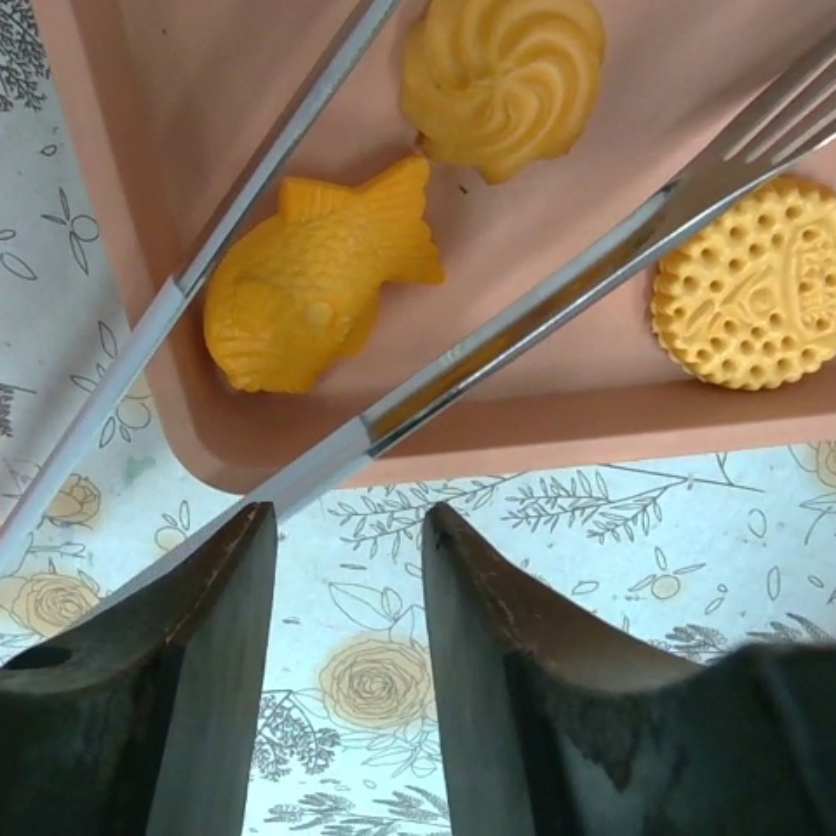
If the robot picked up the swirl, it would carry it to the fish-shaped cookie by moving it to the left in the frame.
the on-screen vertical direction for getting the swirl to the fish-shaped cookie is down
